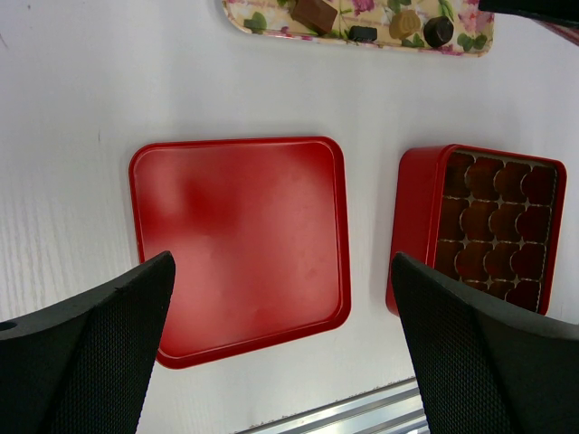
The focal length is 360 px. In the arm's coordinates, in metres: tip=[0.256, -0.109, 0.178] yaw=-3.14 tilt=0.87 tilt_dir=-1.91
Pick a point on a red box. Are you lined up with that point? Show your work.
Red box: pixel (477, 214)
Spot straight below the gripper: (211, 228)
Error right in the image ≈ 0.256 m
Error up in the image ≈ 0.009 m
Image right, in the arm's axes = (cos(yaw), sin(yaw)) = (cos(-3.14), sin(-3.14)) = (-1.000, -0.002)
Image up, in the arm's axes = (-sin(yaw), cos(yaw)) = (0.002, -1.000)
Move = error right * image right + error up * image up = 0.256 * (-1.000, -0.002) + 0.009 * (0.002, -1.000) = (-0.256, -0.010) m
New position = tip + move = (0.256, -0.109) + (-0.256, -0.010) = (0.000, -0.119) m
Length of the move = sqrt((-0.256)^2 + (-0.010)^2) = 0.256 m
Lined up (within 0.02 m)? 0.256 >= 0.02, so no
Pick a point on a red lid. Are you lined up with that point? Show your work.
Red lid: pixel (248, 212)
Spot straight below the gripper: (211, 228)
Error right in the image ≈ 0.032 m
Error up in the image ≈ 0.013 m
Image right, in the arm's axes = (cos(yaw), sin(yaw)) = (cos(-3.14), sin(-3.14)) = (-1.000, -0.002)
Image up, in the arm's axes = (-sin(yaw), cos(yaw)) = (0.002, -1.000)
Move = error right * image right + error up * image up = 0.032 * (-1.000, -0.002) + 0.013 * (0.002, -1.000) = (-0.032, -0.013) m
New position = tip + move = (0.256, -0.109) + (-0.032, -0.013) = (0.224, -0.122) m
Length of the move = sqrt((-0.032)^2 + (-0.013)^2) = 0.035 m
Lined up (within 0.02 m)? 0.035 >= 0.02, so no
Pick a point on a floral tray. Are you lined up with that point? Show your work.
Floral tray: pixel (262, 17)
Spot straight below the gripper: (211, 228)
Error right in the image ≈ 0.043 m
Error up in the image ≈ 0.177 m
Image right, in the arm's axes = (cos(yaw), sin(yaw)) = (cos(-3.14), sin(-3.14)) = (-1.000, -0.002)
Image up, in the arm's axes = (-sin(yaw), cos(yaw)) = (0.002, -1.000)
Move = error right * image right + error up * image up = 0.043 * (-1.000, -0.002) + 0.177 * (0.002, -1.000) = (-0.043, -0.177) m
New position = tip + move = (0.256, -0.109) + (-0.043, -0.177) = (0.213, -0.286) m
Length of the move = sqrt((-0.043)^2 + (-0.177)^2) = 0.182 m
Lined up (within 0.02 m)? 0.182 >= 0.02, so no
